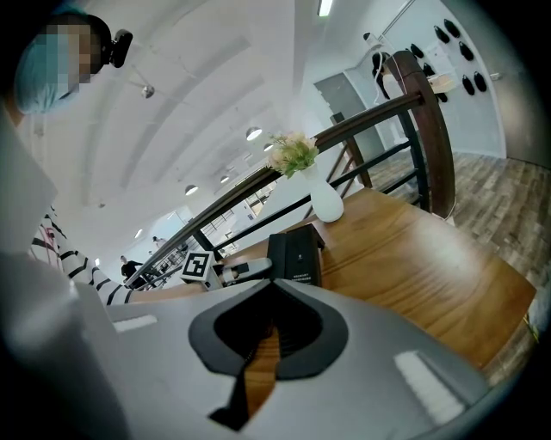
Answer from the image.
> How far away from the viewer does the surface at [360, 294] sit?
Around 19.6 cm.
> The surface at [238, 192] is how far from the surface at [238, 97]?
roughly 423.0 cm
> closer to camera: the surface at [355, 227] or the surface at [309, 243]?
The surface at [309, 243] is in front.
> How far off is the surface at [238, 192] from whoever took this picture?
The depth is 64.0 cm.
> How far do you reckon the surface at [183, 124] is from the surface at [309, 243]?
450.6 cm
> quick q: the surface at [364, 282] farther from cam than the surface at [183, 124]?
No.
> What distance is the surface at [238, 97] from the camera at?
Depth: 299.1 cm.
